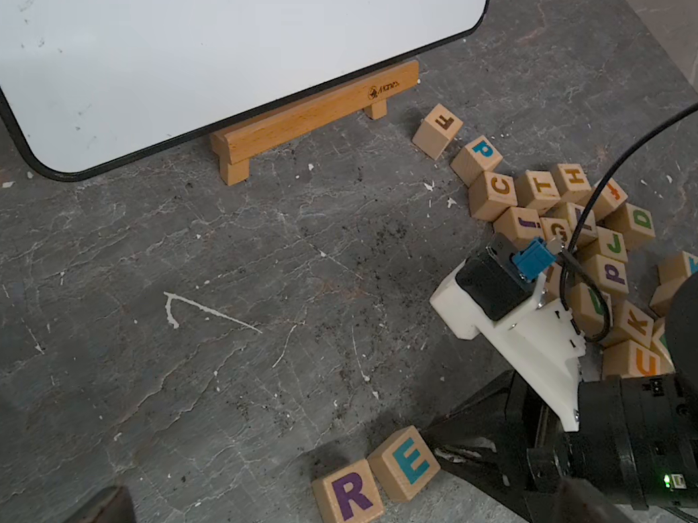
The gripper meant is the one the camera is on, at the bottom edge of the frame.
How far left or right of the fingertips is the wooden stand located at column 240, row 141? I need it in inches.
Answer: That's 2.8in to the left.
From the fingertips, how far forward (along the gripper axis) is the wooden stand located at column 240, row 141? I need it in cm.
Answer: Roughly 24.4cm.
